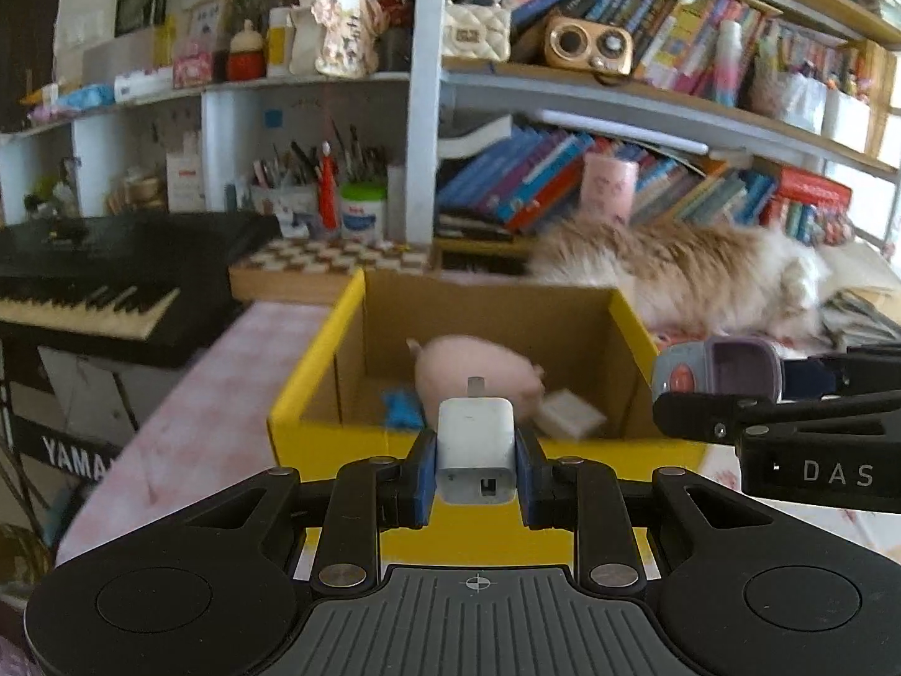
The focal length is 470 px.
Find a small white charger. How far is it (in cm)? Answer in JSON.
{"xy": [476, 432], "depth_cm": 13.4}
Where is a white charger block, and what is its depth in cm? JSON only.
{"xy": [562, 415], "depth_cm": 38.0}
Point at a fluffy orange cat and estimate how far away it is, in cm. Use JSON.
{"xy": [687, 278], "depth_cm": 55.2}
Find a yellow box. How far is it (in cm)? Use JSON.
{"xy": [590, 345], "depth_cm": 42.4}
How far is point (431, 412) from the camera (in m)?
0.366
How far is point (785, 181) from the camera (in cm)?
73.8
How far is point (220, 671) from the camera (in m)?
0.037
